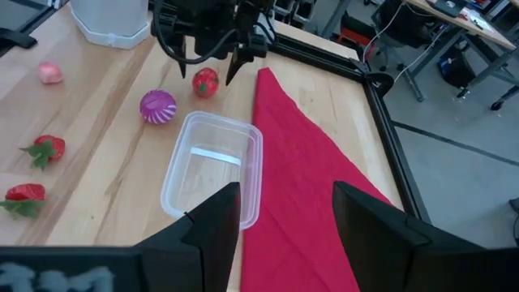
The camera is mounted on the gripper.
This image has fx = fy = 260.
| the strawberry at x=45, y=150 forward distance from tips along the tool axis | 0.195 meters |
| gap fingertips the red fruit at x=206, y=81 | 0.395 meters |
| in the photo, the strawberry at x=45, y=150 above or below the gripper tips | above |
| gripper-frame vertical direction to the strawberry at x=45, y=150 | down |
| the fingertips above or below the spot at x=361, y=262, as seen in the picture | above |
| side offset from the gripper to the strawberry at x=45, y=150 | 0.270 meters to the left |
